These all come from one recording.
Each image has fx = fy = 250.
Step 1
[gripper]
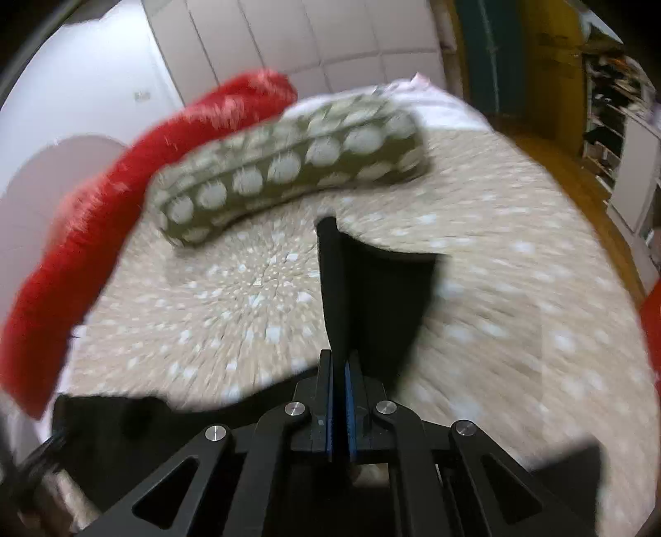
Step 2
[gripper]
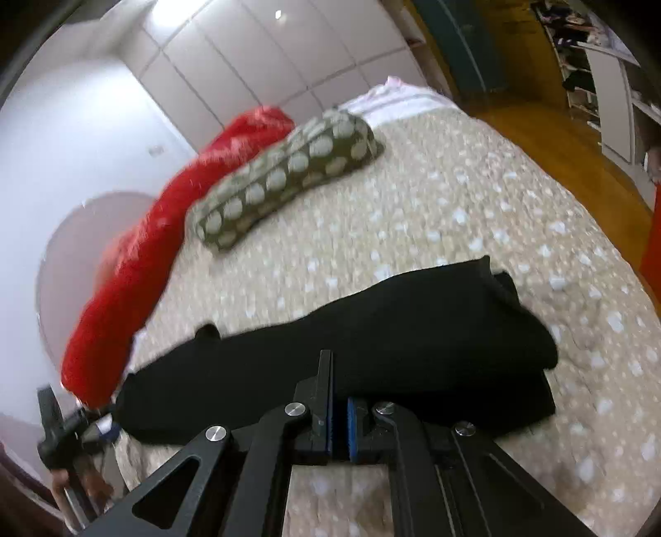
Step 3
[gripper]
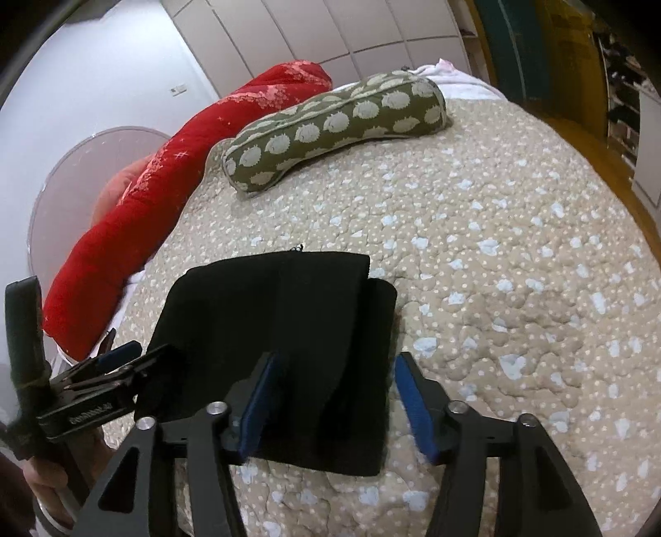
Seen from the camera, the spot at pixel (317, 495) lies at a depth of 4.6 in.
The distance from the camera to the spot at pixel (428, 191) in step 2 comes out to 10.3 in.
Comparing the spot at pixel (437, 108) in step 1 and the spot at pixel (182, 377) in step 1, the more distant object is the spot at pixel (437, 108) in step 1.
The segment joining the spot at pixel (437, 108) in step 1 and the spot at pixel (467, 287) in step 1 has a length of 26.5 in.
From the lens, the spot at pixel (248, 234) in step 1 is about 12.7 in away.
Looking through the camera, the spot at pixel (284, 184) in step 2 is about 16.6 in away.
